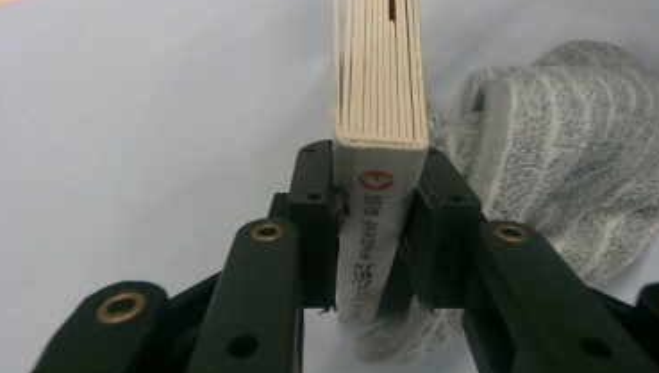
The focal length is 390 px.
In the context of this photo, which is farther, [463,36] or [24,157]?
[463,36]

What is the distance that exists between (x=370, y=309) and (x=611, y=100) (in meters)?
0.112

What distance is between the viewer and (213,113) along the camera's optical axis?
0.782 ft

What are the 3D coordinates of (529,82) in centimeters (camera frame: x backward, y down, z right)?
(-11.3, -3.1, 6.0)

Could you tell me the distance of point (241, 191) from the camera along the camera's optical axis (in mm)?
209

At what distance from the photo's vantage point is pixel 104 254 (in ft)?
0.630

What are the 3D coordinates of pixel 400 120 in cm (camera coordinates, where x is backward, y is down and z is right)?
(-7.8, -1.3, 1.4)

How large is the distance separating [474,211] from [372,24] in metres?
0.047

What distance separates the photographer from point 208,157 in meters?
0.221

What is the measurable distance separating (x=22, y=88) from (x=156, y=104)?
3.51 inches

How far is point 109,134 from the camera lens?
0.755 ft

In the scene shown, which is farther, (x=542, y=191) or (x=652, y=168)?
(x=652, y=168)

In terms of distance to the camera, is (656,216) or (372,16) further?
(656,216)

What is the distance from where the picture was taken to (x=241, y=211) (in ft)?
0.667

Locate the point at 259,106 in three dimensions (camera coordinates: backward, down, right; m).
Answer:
(-0.241, -0.050, -0.043)

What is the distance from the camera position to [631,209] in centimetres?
16.0

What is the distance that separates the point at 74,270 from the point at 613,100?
23.1 centimetres

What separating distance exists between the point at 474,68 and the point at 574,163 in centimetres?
16.3

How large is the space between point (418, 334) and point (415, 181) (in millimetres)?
98

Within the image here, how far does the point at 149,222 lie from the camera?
201 mm

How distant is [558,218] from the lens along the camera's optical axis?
0.163 metres

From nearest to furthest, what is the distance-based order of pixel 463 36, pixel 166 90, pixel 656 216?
pixel 656 216, pixel 166 90, pixel 463 36

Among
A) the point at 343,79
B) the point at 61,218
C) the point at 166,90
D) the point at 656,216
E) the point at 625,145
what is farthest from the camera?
the point at 166,90
